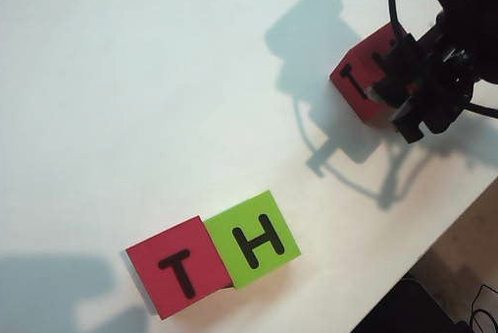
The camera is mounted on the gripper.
If the robot exchanged the positions of the green block near <252, 237> and the red block near <177, 263>, would the green block near <252, 237> appear on the right or left of the red block near <177, 263>? -> left
Someone named the side of the red block near <177, 263> that the green block near <252, 237> is on and got it wrong. Which side did they name, right or left? -> left
